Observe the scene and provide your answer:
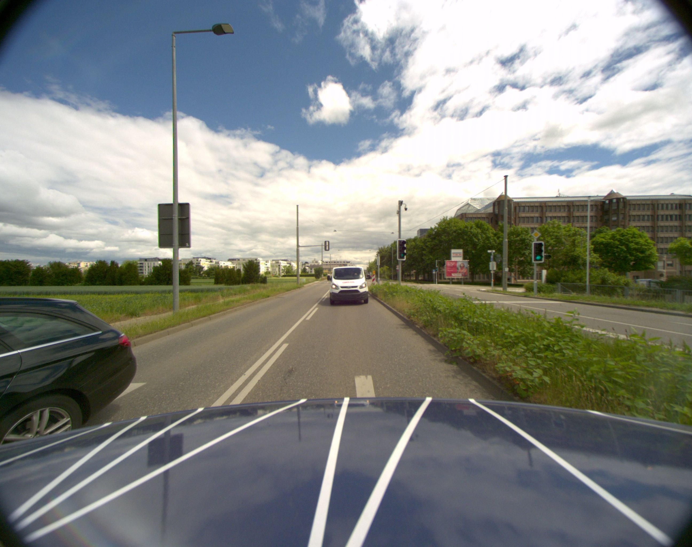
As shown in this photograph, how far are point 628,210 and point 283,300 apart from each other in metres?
96.9

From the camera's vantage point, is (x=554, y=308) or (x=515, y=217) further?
(x=515, y=217)

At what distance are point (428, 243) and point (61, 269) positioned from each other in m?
73.6

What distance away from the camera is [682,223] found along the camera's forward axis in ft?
215

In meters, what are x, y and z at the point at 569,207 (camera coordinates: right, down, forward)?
(61.10, -18.91, 66.78)

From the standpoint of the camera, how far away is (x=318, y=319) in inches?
354

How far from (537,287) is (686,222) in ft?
285

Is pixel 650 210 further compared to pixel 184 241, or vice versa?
pixel 650 210

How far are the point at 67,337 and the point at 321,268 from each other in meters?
62.2

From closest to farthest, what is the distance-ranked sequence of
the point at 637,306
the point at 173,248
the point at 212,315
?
the point at 173,248 < the point at 212,315 < the point at 637,306

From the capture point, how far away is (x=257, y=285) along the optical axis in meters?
36.7

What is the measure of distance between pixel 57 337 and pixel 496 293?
2298 cm

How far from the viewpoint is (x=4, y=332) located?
1.93 m

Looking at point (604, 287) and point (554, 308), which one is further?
point (604, 287)

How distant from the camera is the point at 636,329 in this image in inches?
273

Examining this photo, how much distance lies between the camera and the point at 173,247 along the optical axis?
27.6 feet

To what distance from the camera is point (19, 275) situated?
1828 inches

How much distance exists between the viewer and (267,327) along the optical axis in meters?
7.89

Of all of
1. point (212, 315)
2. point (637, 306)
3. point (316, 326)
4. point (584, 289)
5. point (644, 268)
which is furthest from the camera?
point (644, 268)

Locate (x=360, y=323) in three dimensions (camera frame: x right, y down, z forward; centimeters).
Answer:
(44, 157, 816)

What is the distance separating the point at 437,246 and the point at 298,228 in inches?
1253

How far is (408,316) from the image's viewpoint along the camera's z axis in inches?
272

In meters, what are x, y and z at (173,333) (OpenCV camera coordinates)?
(-4.80, 1.59, 6.70)
